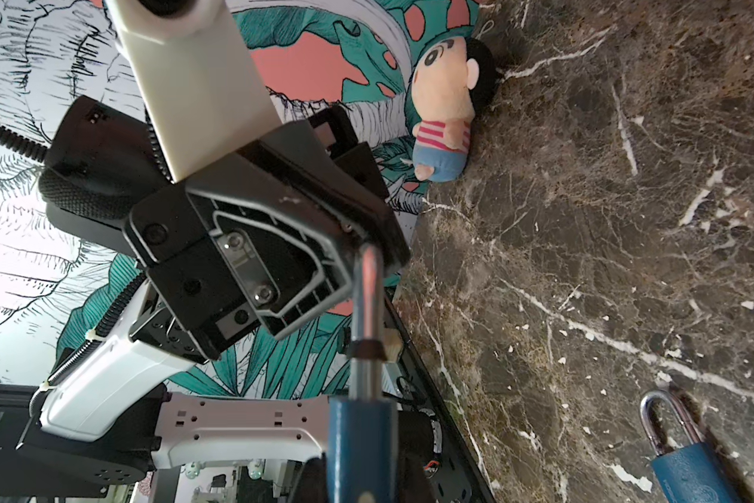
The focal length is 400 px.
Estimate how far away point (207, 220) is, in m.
0.14
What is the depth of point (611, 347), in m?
0.31
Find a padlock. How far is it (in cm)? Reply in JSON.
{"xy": [701, 495], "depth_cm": 23.0}
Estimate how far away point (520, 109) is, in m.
0.47
